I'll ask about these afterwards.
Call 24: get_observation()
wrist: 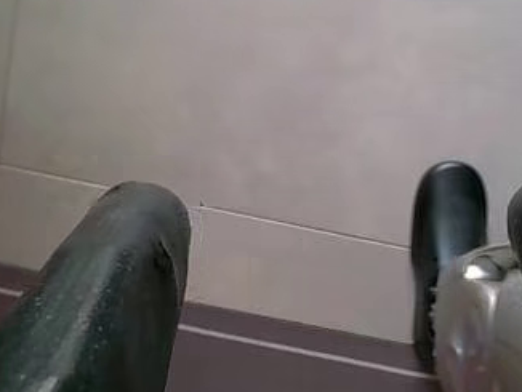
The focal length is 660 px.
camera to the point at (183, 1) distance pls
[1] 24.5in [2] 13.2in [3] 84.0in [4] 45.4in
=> 1
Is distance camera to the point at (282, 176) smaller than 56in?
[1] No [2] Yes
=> 2
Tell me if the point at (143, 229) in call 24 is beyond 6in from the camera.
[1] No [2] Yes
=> 1
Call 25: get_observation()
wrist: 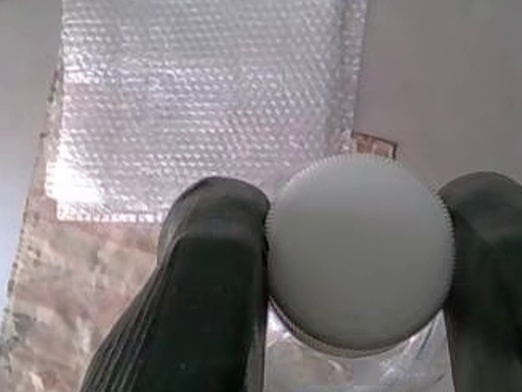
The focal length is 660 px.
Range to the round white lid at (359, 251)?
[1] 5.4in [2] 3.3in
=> 2
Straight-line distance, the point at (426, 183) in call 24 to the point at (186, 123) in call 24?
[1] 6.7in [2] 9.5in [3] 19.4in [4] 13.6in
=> 2
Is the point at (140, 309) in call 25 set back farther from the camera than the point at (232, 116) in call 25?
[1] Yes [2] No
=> 2
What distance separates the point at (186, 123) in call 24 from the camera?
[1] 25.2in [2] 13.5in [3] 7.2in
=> 1
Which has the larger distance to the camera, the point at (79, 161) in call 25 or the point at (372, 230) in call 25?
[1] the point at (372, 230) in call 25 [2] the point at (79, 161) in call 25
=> 2
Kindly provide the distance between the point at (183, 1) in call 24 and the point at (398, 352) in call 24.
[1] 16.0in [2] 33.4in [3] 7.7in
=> 1
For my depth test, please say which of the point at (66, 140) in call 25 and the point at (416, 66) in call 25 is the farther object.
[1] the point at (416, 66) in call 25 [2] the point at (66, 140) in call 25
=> 2
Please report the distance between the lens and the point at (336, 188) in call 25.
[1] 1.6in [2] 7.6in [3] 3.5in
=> 3
